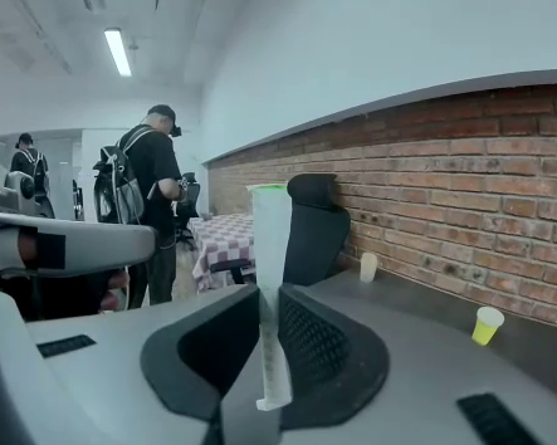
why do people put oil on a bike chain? it cuts down friction and helps keep the chain from wearing out and rusting.
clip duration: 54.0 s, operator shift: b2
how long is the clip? 54.0 s
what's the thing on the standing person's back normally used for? it's used for carrying personal stuff around hands-free.
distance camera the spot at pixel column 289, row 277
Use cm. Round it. 100 centimetres
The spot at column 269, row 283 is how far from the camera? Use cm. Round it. 11 centimetres
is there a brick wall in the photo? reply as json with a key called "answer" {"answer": "yes"}
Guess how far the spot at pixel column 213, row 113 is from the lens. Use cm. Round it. 232 centimetres
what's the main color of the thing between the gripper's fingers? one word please white
